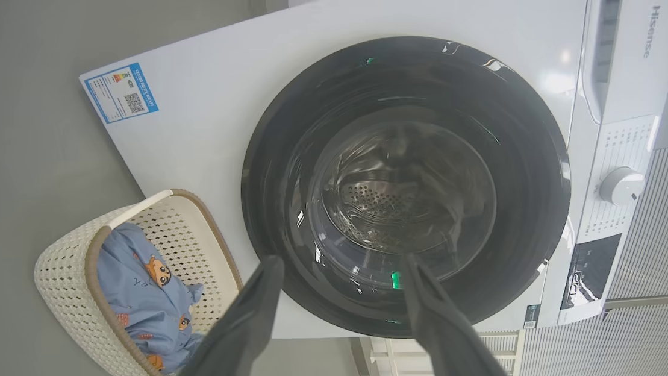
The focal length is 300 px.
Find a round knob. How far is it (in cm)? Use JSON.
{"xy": [621, 185], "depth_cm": 41.7}
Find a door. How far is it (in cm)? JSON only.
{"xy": [276, 156], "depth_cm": 40.8}
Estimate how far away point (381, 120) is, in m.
0.408
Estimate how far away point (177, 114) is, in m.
0.419
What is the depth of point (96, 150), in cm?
46.4
